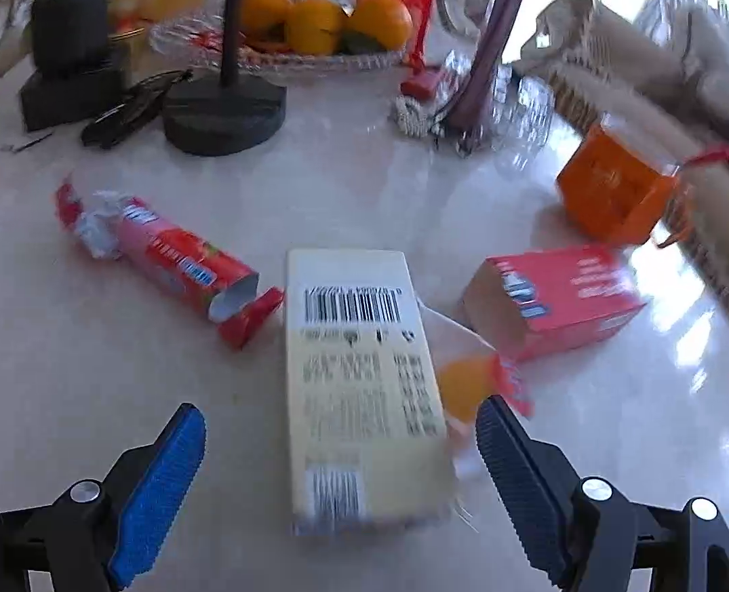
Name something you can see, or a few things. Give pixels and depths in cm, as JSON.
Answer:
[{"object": "cream carton", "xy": [364, 392], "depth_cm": 11.7}, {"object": "red wrapper tube", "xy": [167, 260], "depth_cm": 17.0}, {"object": "table", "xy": [1, 406], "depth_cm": 12.3}]

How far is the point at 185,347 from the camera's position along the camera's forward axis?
16.7cm

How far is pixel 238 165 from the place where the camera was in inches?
10.38

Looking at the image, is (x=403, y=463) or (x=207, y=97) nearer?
(x=403, y=463)

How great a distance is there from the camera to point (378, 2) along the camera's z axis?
35.1 cm

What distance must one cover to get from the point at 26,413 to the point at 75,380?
2.8 centimetres

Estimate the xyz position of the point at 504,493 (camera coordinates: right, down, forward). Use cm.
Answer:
(3.6, 4.9, 9.2)

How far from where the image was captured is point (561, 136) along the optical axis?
0.440 metres

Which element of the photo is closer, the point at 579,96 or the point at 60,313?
the point at 60,313

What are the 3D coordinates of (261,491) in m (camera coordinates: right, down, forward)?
(-0.036, 0.070, 0.135)

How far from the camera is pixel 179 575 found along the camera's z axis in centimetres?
10.7

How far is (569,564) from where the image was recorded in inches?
2.29

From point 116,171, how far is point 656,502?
1.250ft

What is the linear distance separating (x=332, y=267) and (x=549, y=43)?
4.349 ft

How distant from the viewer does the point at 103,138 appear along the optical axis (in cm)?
25.1

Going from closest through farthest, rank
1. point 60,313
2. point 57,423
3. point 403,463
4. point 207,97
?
point 403,463 → point 57,423 → point 60,313 → point 207,97

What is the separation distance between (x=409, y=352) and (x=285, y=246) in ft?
0.379

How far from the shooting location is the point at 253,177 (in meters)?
0.257
